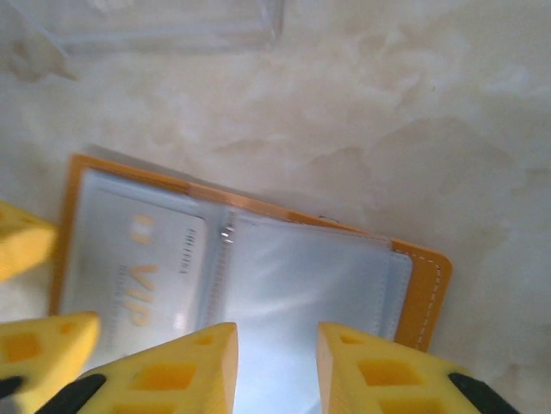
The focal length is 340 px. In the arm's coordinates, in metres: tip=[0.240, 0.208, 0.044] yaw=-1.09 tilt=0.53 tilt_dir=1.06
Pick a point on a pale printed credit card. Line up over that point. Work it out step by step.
Pale printed credit card: at (140, 254)
Going straight down, the gripper lands at: (305, 305)
Gap right in the picture ≈ -0.073 m
Gap up in the picture ≈ 0.016 m
Picture right, in the arm's axes = (cos(yaw), sin(yaw)) = (cos(-1.09), sin(-1.09)) = (0.462, -0.887)
Picture up, in the arm's axes = (-sin(yaw), cos(yaw)) = (0.887, 0.462)
Move = gap right * picture right + gap up * picture up = -0.073 * (0.462, -0.887) + 0.016 * (0.887, 0.462) = (-0.020, 0.072) m
New position = tip + move = (0.240, 0.208) + (-0.020, 0.072) = (0.220, 0.280) m
Distance to move = sqrt((-0.020)^2 + 0.072^2) = 0.075 m
Lined up to begin with (within 0.02 m)? 0.075 >= 0.02, so no
